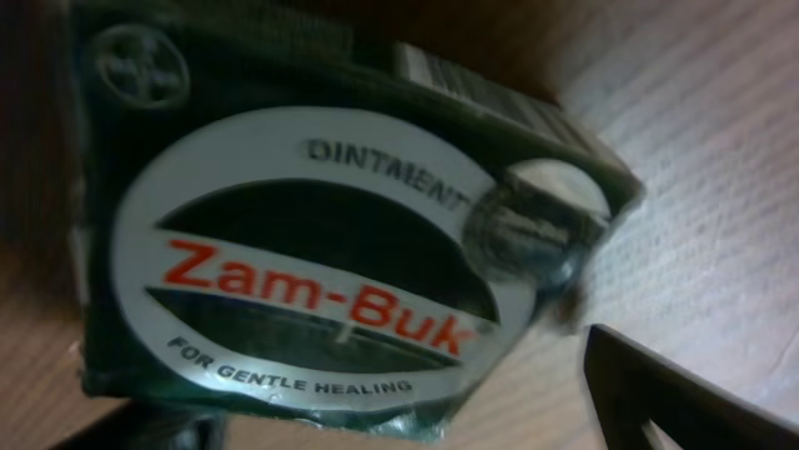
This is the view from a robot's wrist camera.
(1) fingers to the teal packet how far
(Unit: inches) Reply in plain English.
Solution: Looks like 2.3 inches.
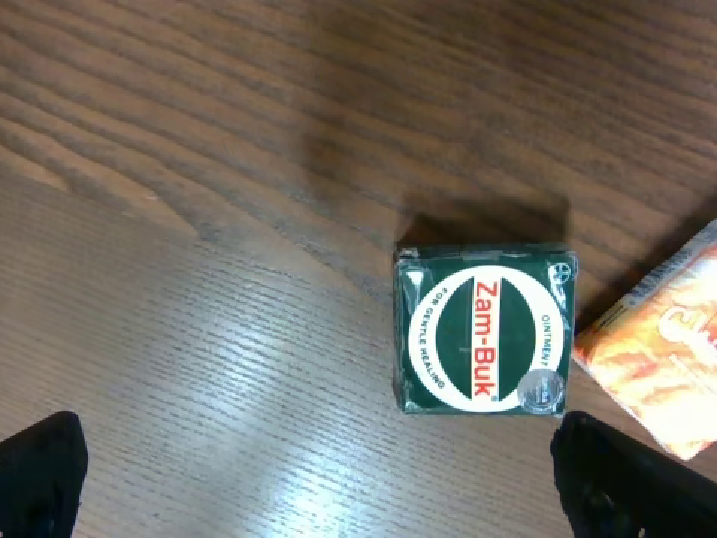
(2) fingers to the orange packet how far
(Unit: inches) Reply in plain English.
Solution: Looks like 5.8 inches.
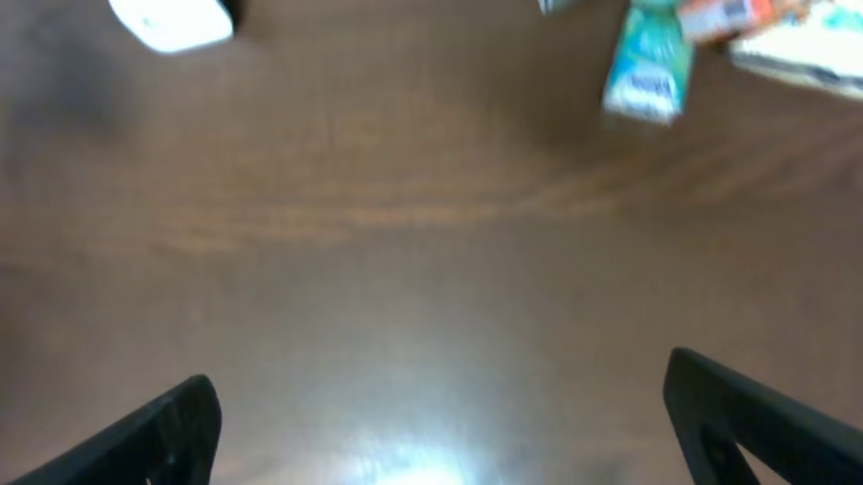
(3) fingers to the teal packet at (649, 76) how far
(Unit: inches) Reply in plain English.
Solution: Looks like 12.6 inches.
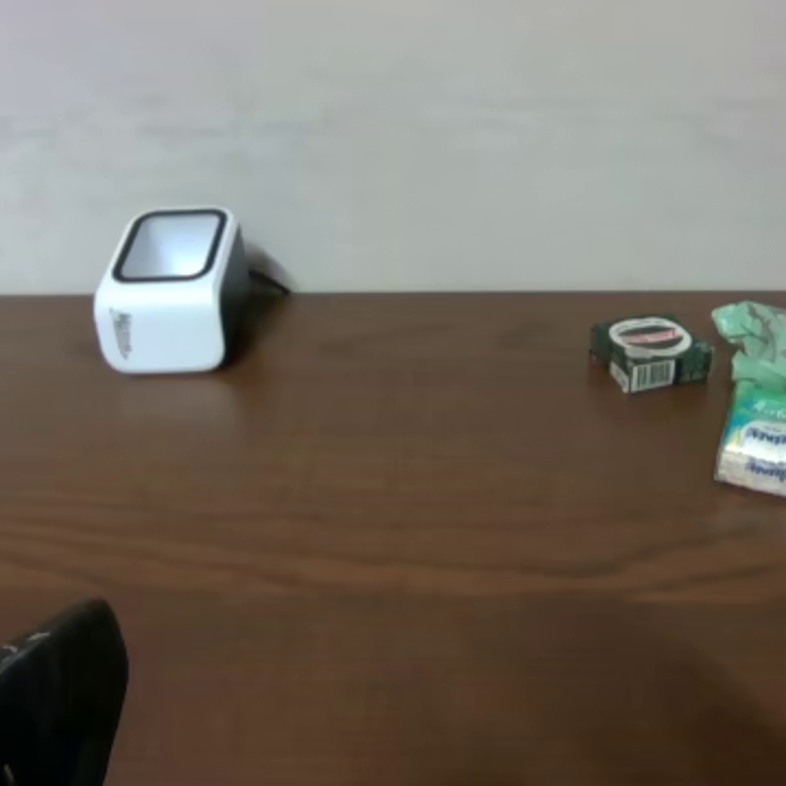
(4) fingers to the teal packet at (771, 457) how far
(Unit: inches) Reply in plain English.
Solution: Looks like 12.3 inches.
